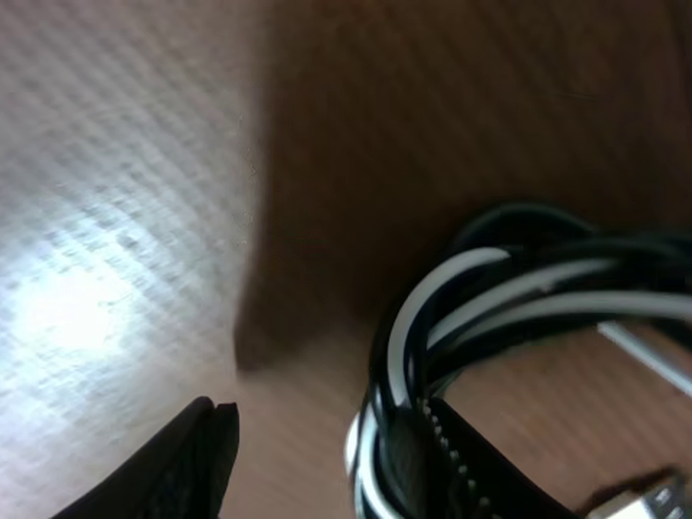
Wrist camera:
Q1. Order pixel [228, 175] and pixel [495, 434] by distance to the camera: which is closest?
A1. pixel [228, 175]

Q2. If I'm looking through this camera, how far away is pixel [541, 137] in metres? Roughly is fine.
A2. 0.09

Q3. From the camera's point of view, which is nearer: pixel [672, 170] or pixel [124, 45]?
A3. pixel [124, 45]

Q4. how far apart pixel [124, 45] and pixel [663, 157]
Measure in metres. Roughly is fine.
A4. 0.10

